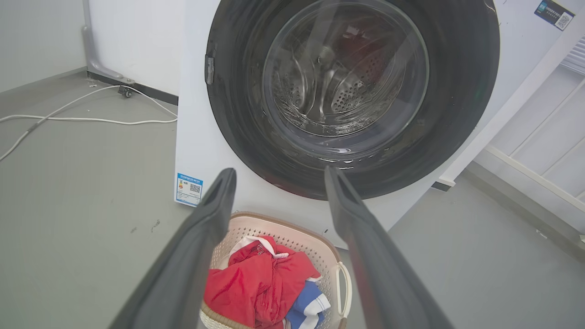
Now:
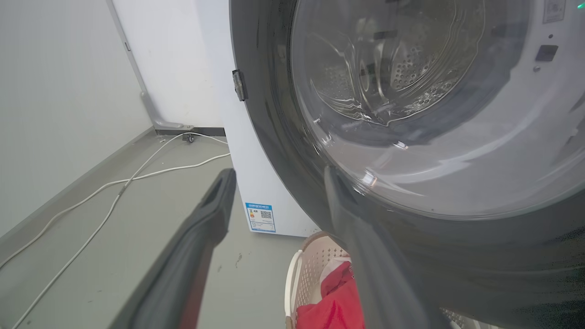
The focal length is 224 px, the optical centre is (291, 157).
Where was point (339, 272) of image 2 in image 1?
[248, 248]
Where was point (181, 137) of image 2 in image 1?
[117, 88]
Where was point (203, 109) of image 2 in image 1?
[151, 68]
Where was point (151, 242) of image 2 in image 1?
[59, 191]
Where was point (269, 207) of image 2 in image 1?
[200, 182]
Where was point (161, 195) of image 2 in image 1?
[79, 144]
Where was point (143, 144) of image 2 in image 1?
[69, 83]
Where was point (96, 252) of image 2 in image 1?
out of view
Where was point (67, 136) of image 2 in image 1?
out of view
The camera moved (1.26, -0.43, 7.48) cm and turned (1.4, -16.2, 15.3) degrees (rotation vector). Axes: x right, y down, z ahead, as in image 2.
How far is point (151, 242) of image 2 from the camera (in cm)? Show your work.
Match in image 1: (59, 191)
Lens distortion: too large to triangulate
Depth ≈ 65.7 cm
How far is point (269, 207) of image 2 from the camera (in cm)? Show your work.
Match in image 1: (200, 182)
Lens distortion: small
Without the rotation = (200, 182) rotated by (-1.4, 16.2, -15.3) degrees = (277, 199)
Parallax in x = 277 − 269 = 8 px, too small to triangulate
Depth ≈ 55.1 cm
